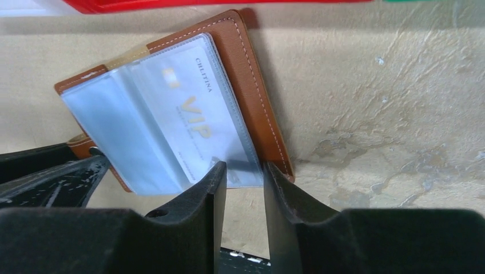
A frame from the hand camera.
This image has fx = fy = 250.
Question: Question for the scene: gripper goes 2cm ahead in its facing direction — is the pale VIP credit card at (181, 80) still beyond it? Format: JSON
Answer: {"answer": true}

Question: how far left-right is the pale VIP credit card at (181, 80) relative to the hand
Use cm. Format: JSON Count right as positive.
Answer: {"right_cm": -3.5}

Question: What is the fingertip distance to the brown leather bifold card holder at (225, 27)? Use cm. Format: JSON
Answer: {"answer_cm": 7.7}

